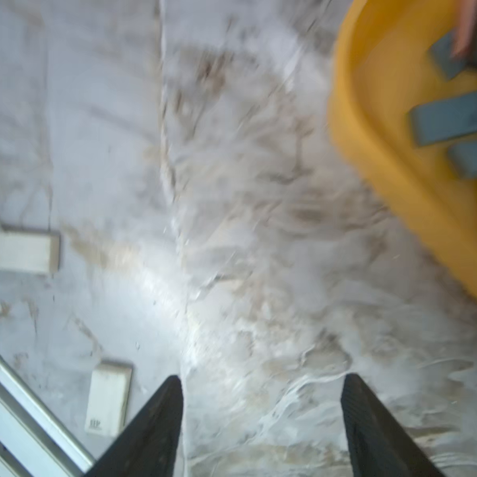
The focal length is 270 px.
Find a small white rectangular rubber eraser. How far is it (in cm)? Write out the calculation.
Pixel: (27, 252)
Edge pixels: (20, 271), (23, 231)
Size in pixels = sqrt((23 - 20)^2 + (271 - 231)^2) = 40 px
Actual size: about 2.6 cm
Distance = focal length * actual size / size in pixels = 270 * 2.6 / 40 = 17.6 cm
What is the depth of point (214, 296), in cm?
19.8
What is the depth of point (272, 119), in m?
0.192
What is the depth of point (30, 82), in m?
0.188
